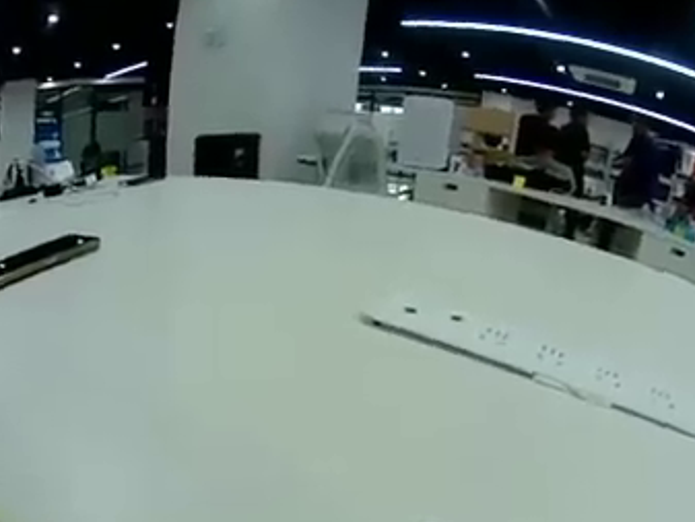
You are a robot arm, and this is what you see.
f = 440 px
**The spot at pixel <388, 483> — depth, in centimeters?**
About 15.4 centimeters.

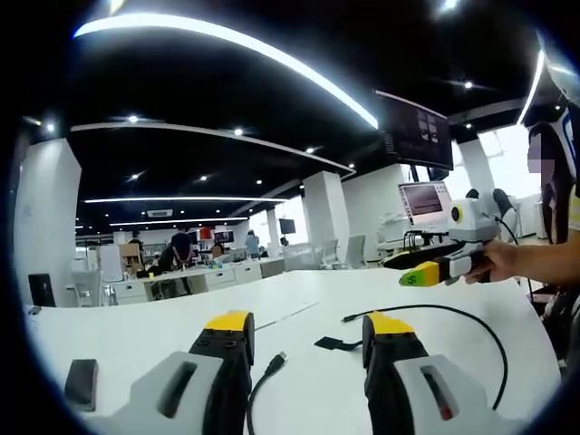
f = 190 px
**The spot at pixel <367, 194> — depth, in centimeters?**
About 524.6 centimeters.

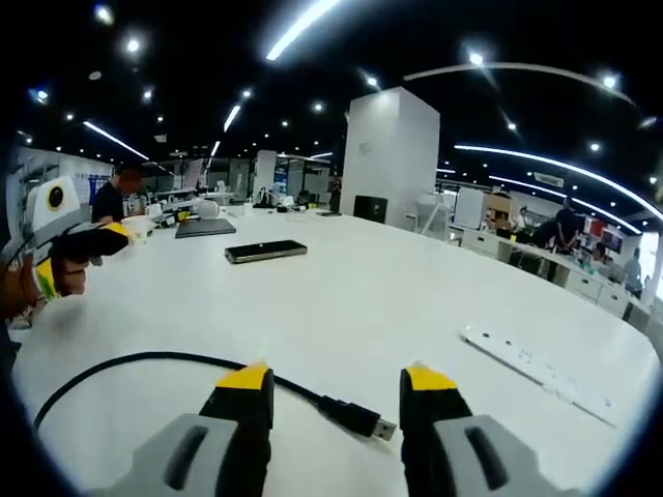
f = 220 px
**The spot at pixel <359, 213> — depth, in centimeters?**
About 265.2 centimeters.

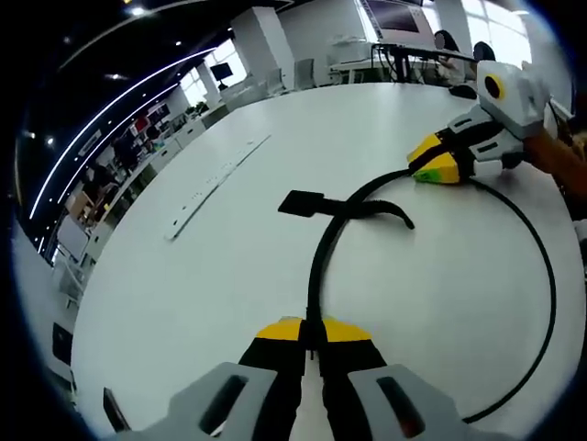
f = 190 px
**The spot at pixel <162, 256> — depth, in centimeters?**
About 23.6 centimeters.

